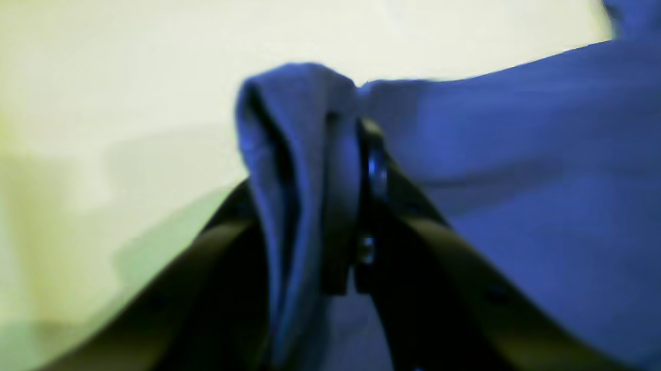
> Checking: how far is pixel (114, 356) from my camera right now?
about 54 mm
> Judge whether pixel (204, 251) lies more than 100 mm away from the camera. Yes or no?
no
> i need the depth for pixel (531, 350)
about 56 mm
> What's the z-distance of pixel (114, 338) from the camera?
about 58 mm
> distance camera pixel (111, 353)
about 55 mm
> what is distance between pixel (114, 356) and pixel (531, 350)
about 55 mm
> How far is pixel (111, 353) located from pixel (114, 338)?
about 3 mm
